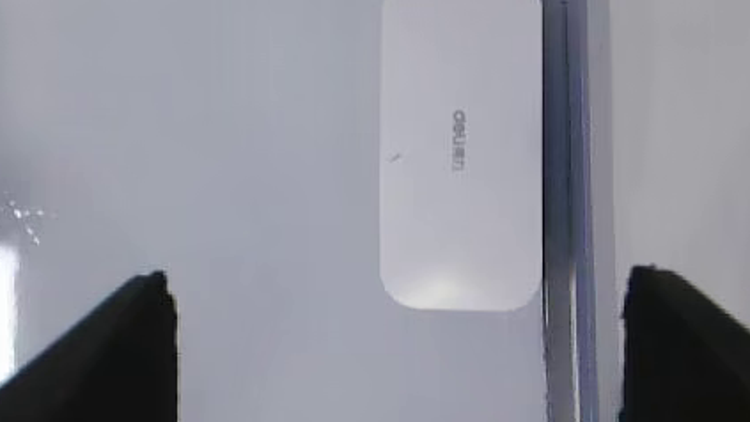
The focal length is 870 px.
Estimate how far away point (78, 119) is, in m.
0.39
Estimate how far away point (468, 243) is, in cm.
35.7
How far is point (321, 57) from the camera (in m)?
0.37
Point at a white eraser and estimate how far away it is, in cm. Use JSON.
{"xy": [460, 87], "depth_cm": 36.2}
